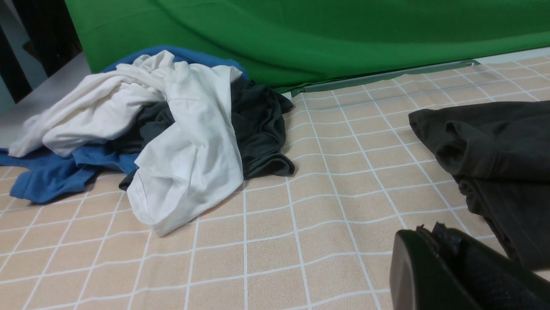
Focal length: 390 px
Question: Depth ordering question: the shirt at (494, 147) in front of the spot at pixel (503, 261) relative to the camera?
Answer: nope

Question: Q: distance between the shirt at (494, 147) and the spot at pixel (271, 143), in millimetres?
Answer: Just about 245 millimetres.

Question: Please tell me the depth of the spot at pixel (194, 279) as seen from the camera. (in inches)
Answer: Close to 12.7 inches.

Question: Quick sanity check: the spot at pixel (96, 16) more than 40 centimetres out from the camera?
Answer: yep

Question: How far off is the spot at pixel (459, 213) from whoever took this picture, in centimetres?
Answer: I'd estimate 34.0 centimetres.

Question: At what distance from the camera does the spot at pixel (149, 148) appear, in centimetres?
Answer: Estimated at 43.8 centimetres.

